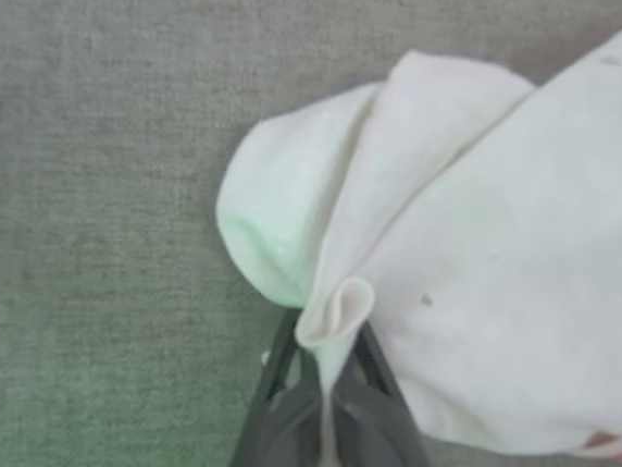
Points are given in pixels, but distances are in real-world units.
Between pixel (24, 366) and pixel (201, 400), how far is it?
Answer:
0.030 metres
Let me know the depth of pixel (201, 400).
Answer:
0.094 metres
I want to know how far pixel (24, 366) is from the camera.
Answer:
0.090 metres
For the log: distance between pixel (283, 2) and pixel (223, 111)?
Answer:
0.031 metres
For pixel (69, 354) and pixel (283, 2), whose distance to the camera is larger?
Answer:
pixel (283, 2)
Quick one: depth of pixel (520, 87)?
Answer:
0.112 metres
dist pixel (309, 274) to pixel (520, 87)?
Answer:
0.062 metres
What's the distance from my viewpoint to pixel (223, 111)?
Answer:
0.109 metres
